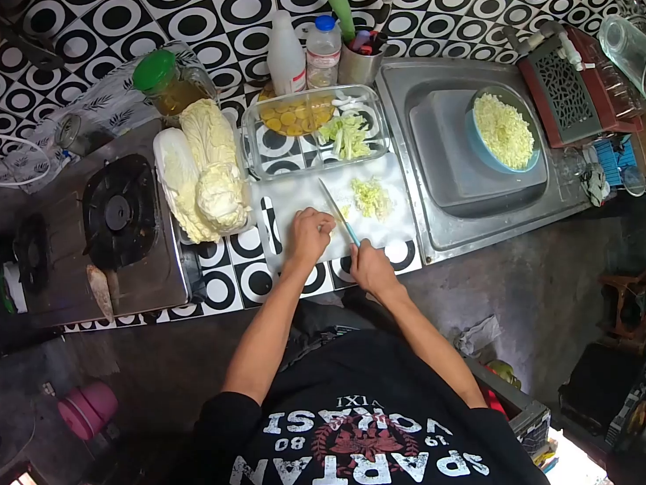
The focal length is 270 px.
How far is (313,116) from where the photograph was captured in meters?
0.548

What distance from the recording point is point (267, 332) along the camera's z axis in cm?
37.6

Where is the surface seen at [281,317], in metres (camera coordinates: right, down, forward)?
(-0.063, 0.116, 0.400)

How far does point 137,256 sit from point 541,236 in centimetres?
222.5

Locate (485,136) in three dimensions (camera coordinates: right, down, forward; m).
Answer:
(0.342, -0.221, 0.461)

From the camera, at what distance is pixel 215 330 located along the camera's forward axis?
134.0 cm

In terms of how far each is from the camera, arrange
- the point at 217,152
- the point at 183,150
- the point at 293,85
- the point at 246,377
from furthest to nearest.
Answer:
the point at 293,85 > the point at 217,152 > the point at 183,150 > the point at 246,377

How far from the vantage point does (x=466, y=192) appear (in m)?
0.540

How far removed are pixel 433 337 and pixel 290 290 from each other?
24.2cm

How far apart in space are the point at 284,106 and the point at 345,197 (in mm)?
249

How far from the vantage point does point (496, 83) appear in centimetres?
56.4

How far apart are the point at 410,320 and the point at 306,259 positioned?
0.205 m

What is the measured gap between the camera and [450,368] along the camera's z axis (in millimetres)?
339

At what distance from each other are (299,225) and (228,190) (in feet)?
0.494

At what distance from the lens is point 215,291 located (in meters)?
0.564

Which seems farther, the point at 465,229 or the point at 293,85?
the point at 465,229

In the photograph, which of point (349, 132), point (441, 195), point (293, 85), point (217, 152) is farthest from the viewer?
point (441, 195)

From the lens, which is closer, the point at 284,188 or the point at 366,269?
the point at 366,269

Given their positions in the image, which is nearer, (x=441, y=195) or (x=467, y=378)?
(x=467, y=378)

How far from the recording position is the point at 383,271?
0.466m

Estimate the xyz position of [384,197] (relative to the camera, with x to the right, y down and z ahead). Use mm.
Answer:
(126, -92, 538)

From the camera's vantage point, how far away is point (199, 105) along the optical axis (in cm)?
40.1

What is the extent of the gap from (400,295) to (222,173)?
355 mm
